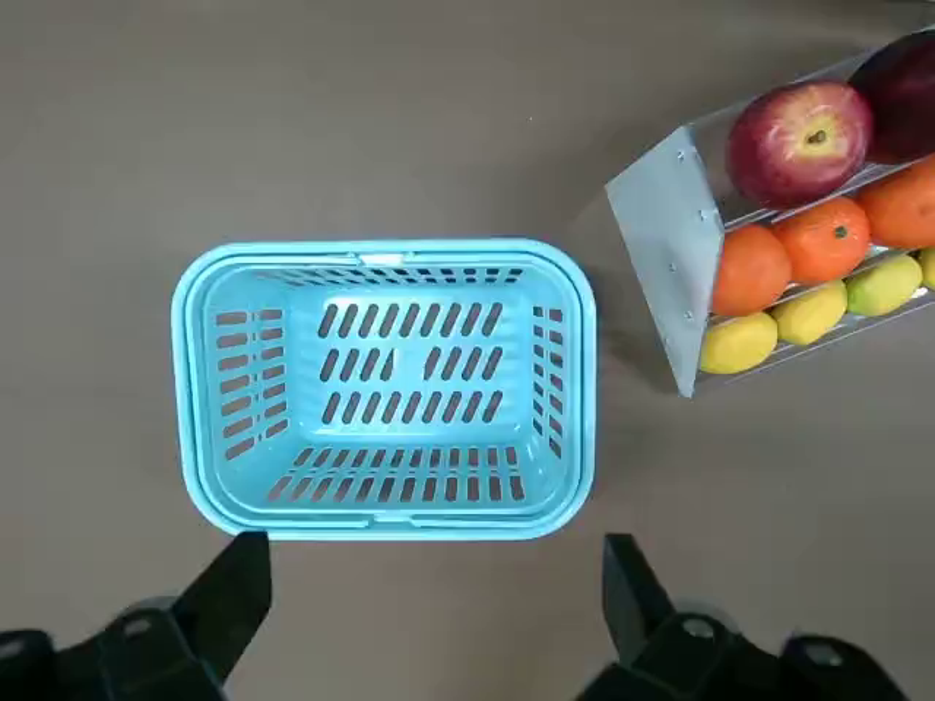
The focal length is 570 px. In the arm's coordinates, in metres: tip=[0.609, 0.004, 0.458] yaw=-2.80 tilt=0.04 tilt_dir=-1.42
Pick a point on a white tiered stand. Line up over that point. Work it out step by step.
White tiered stand: at (672, 241)
Spot straight below the gripper: (466, 367)
Gap right in the image ≈ 0.171 m
Gap up in the image ≈ 0.116 m
Image right, in the arm's axes = (cos(yaw), sin(yaw)) = (cos(-2.80), sin(-2.80)) = (-0.942, -0.335)
Image up, in the arm's axes = (-sin(yaw), cos(yaw)) = (0.335, -0.942)
Move = gap right × image right + gap up × image up = 0.171 × (-0.942, -0.335) + 0.116 × (0.335, -0.942) = (-0.122, -0.167) m
Goal = tip + move = (0.609, 0.004) + (-0.122, -0.167) = (0.487, -0.163) m
Length of the move = √((-0.122)² + (-0.167)²) = 0.207 m
Already lined up (within 0.02 m)? 0.207 ≥ 0.02, so no
